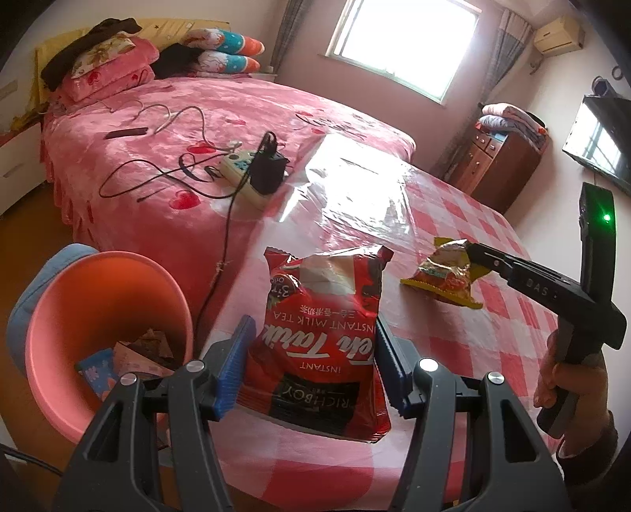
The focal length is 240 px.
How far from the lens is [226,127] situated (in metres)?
0.640

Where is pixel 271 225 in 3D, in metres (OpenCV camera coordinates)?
(-0.032, -0.025, 0.187)

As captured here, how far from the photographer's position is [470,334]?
202 millimetres

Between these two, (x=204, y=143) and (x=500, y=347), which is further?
(x=204, y=143)

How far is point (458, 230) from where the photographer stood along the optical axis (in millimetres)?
361

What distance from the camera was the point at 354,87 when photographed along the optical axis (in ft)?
7.152

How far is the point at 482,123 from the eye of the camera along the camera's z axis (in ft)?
4.593

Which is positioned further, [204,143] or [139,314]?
[204,143]

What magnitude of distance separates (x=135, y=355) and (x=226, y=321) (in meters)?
0.242

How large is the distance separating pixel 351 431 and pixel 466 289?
0.571 ft

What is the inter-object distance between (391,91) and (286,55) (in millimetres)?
1350

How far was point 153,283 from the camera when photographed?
242mm

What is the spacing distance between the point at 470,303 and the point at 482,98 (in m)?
2.623

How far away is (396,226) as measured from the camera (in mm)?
295

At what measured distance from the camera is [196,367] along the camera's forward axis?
0.070m

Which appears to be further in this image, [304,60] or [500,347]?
[304,60]

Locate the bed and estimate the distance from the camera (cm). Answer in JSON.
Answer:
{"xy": [177, 130], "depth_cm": 56.7}

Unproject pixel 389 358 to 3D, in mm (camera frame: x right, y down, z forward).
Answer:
(29, 39, 83)
